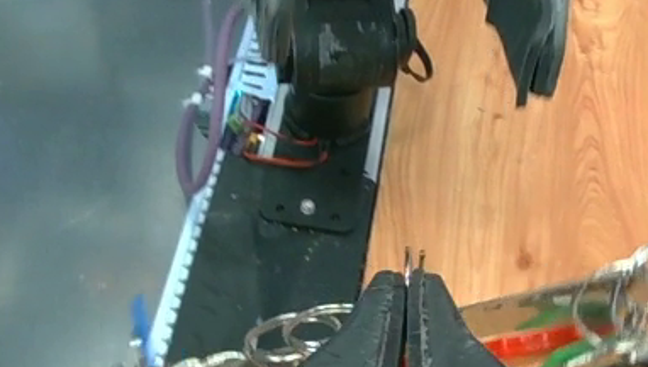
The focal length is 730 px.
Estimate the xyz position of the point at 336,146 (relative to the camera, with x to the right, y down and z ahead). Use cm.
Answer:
(1.1, -2.7, 56.0)

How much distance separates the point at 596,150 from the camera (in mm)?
579

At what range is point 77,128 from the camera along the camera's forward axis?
1.873 feet

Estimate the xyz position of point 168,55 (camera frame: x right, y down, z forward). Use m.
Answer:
(-0.123, -0.103, 0.611)

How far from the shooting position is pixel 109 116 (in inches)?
22.75

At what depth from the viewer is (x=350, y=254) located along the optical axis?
0.521 metres

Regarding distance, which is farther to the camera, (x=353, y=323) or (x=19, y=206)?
(x=19, y=206)

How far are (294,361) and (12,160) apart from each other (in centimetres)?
25.6

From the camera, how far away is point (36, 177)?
1.796 feet

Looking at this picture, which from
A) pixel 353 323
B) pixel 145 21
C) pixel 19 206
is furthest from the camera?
pixel 145 21

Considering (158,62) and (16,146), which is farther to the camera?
(158,62)

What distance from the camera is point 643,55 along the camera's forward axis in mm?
634

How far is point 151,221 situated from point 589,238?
0.323m

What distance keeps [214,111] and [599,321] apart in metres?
0.328

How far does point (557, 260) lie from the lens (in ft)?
1.722

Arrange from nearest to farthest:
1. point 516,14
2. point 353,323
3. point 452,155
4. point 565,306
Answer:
point 353,323 → point 516,14 → point 565,306 → point 452,155

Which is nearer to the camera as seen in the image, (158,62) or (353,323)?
(353,323)

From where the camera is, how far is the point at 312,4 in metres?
0.441

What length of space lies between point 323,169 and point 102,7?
0.243m

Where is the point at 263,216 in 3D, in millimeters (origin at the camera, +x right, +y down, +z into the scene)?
(-41, 24, 530)

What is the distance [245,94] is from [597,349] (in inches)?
12.95

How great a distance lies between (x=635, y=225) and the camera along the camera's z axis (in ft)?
1.781

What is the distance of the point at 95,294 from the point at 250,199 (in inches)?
4.83
